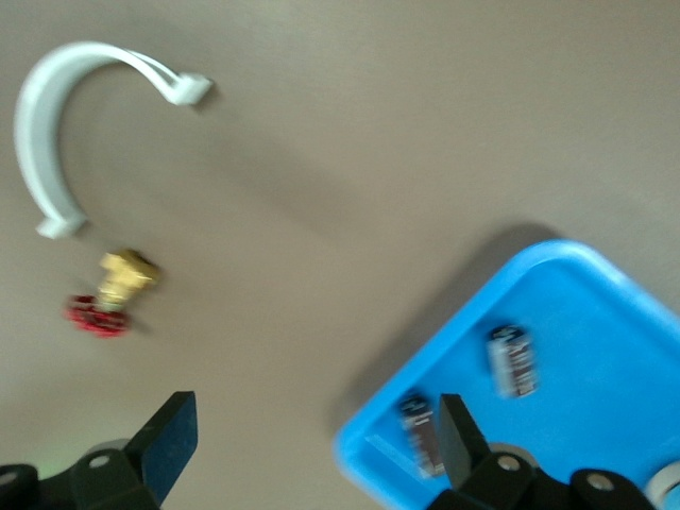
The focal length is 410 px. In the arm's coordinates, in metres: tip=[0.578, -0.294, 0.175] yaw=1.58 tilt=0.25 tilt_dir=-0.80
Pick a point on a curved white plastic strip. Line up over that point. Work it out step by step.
Curved white plastic strip: pixel (65, 66)
Spot straight below the gripper: (369, 280)
Error right in the picture: about -0.235 m
Error up in the picture: about 0.169 m
Picture right, in the arm's axes = (cos(yaw), sin(yaw)) = (cos(1.58), sin(1.58)) = (-0.009, 1.000)
Picture up, in the arm's axes = (-sin(yaw), cos(yaw)) = (-1.000, -0.009)
Move = error right * picture right + error up * picture up = -0.235 * (-0.009, 1.000) + 0.169 * (-1.000, -0.009) = (-0.167, -0.237) m
Goal = tip + move = (0.578, -0.294) + (-0.167, -0.237) = (0.411, -0.531) m
Distance to move = sqrt((-0.167)^2 + (-0.237)^2) = 0.290 m
Lined up before the move (within 0.02 m)? 0.290 >= 0.02, so no
